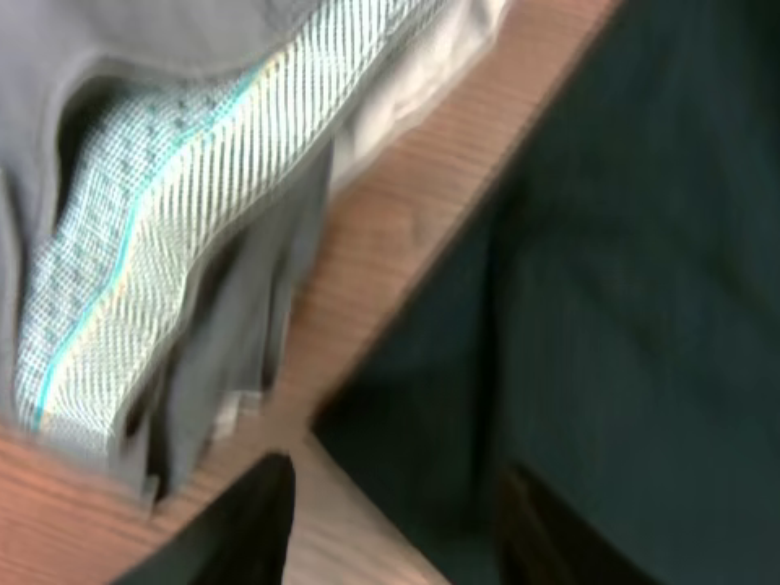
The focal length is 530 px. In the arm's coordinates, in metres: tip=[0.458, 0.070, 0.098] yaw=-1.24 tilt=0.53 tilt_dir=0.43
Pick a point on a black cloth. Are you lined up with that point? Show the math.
Black cloth: pixel (645, 343)
Spot straight below the gripper: (409, 403)
Gap right in the image ≈ 0.087 m
Gap up in the image ≈ 0.024 m
Image right, in the arm's axes = (cos(yaw), sin(yaw)) = (cos(-1.24), sin(-1.24)) = (0.325, -0.946)
Image up, in the arm's axes = (-sin(yaw), cos(yaw)) = (0.946, 0.325)
Move = gap right · image right + gap up · image up = 0.087 · (0.325, -0.946) + 0.024 · (0.946, 0.325) = (0.051, -0.075) m
New position = tip + move = (0.458, 0.070) + (0.051, -0.075) = (0.509, -0.005) m
Length of the move = √(0.051² + (-0.075)²) = 0.091 m
Lined up (within 0.02 m)? 0.091 ≥ 0.02, so no
